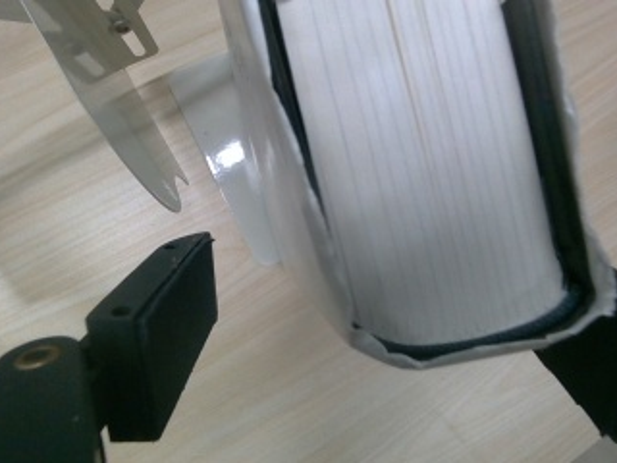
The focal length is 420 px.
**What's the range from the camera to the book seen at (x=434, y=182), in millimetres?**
63 millimetres

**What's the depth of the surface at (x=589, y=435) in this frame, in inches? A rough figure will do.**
11 inches

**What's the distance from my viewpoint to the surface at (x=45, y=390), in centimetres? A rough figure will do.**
6 centimetres

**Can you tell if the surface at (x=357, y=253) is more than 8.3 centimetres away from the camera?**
No

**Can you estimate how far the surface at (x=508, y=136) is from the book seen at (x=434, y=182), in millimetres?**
14 millimetres

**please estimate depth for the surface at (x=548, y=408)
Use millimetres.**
283 millimetres

